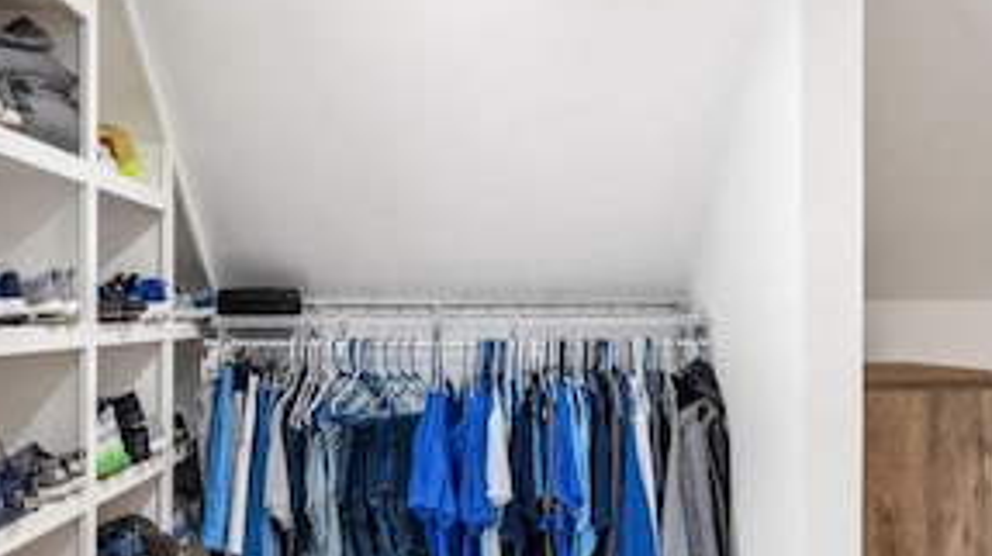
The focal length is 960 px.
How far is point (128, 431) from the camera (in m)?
2.270
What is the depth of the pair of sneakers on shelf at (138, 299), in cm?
225.9
